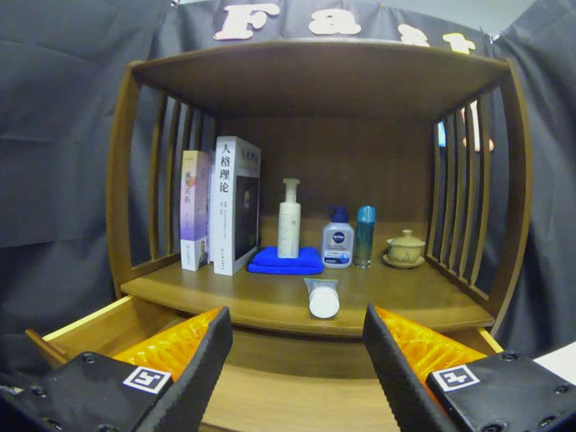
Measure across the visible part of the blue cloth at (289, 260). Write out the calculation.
Real size ≈ 12.3 cm
Opposite edges: (252, 260), (320, 260)
Apparent size = 320 − 252 = 68 px
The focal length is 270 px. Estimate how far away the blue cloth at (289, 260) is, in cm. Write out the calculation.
Distance from the camera = focal length × real size ÷ apparent size = 270 × 12.3 ÷ 68 = 48.8 cm
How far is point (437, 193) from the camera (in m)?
0.56
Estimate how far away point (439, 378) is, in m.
0.06
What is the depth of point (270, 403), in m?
0.25
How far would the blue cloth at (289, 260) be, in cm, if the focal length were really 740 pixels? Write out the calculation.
Distance from the camera = focal length × real size ÷ apparent size = 740 × 12.3 ÷ 68 = 133.9 cm
